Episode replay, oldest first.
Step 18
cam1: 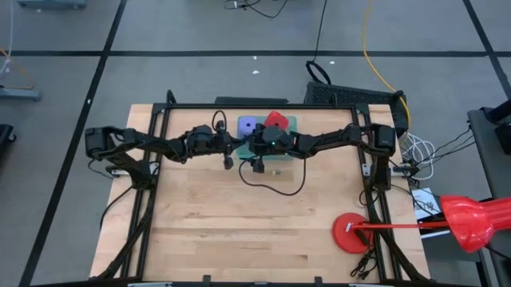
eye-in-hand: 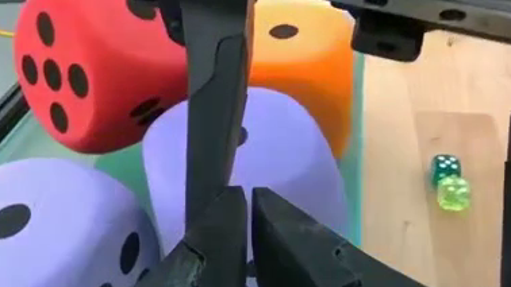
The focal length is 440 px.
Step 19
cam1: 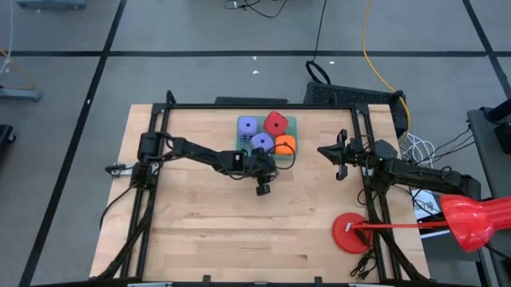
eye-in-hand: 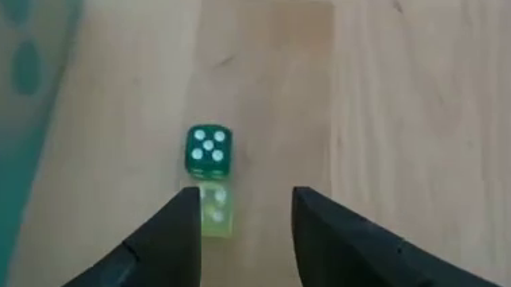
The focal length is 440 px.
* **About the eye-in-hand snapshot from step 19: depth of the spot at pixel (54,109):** 5 inches
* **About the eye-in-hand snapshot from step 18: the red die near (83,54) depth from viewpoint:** 8 inches
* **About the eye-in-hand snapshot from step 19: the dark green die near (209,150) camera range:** 5 inches
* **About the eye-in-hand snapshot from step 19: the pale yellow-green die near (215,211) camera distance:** 5 inches
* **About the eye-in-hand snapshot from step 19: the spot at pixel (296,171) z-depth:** 5 inches
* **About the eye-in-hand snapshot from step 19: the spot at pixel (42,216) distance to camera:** 5 inches
